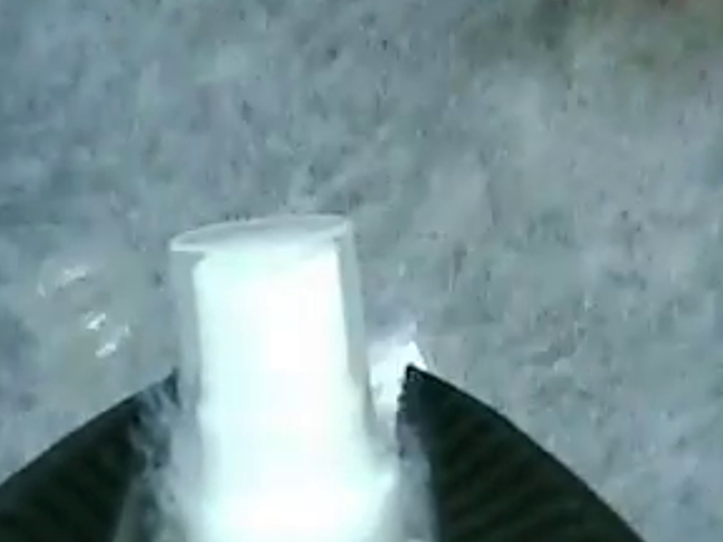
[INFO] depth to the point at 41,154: 175 millimetres
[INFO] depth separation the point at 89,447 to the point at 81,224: 59 millimetres
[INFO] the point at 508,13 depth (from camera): 175 millimetres
